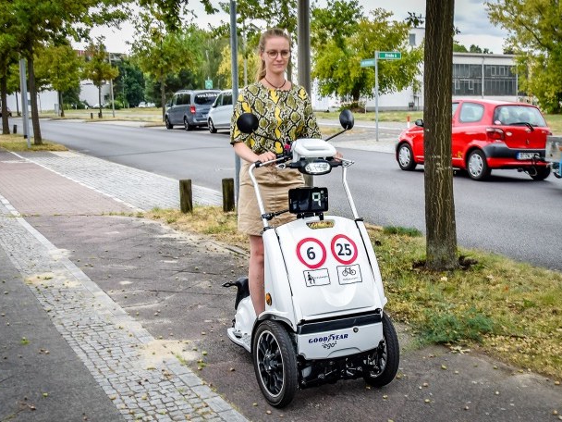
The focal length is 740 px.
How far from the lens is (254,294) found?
4597 millimetres

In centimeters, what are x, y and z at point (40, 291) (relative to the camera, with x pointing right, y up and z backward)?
(-214, -72, -652)

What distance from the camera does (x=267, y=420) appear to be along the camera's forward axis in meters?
3.95

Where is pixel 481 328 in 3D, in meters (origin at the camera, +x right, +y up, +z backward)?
(1.41, -0.83, -5.19)

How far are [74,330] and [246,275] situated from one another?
2.15 meters

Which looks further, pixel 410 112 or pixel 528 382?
pixel 410 112

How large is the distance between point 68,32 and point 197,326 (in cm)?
2290

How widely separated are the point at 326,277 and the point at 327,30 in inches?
794

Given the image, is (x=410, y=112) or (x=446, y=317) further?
(x=410, y=112)

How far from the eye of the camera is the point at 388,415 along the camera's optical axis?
156 inches

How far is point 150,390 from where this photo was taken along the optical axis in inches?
170

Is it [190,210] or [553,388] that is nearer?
[553,388]

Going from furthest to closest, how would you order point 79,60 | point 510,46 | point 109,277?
1. point 79,60
2. point 510,46
3. point 109,277

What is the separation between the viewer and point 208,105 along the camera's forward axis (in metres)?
37.5

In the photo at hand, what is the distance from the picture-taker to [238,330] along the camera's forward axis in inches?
192

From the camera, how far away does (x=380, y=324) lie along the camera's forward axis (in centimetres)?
405

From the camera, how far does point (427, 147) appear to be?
6.85 metres

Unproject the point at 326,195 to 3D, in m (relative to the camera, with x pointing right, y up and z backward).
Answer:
(0.27, 0.09, -4.28)

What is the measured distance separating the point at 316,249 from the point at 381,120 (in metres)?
42.6

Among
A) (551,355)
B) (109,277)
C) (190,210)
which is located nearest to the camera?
(551,355)

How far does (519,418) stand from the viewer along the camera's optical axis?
3.90m

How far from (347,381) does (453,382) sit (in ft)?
2.07

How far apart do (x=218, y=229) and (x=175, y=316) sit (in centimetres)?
381
